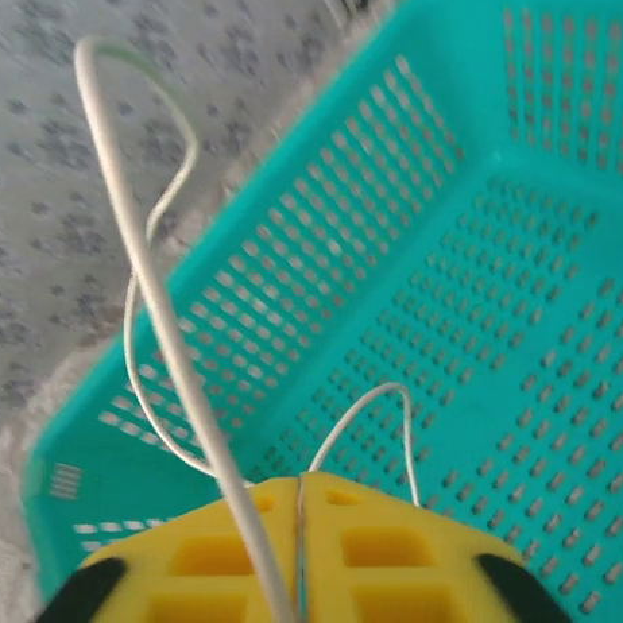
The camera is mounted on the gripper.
lateral delta fingertips to the teal rectangular basket @ (483, 228)
No need to be exact. Say it as you would aloud.
=> right one hundred ten millimetres
Would a 100 millimetres advance of the TCP along its approach vector fall short of the teal rectangular basket @ (483, 228)?
=> yes
